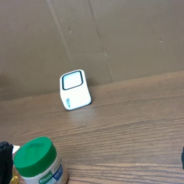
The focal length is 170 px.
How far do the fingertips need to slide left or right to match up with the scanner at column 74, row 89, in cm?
9 cm to the left
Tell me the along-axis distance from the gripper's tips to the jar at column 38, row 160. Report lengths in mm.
115 mm
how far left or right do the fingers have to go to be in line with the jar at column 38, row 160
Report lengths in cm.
10 cm to the left
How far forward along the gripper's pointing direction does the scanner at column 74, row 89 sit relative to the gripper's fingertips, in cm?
41 cm
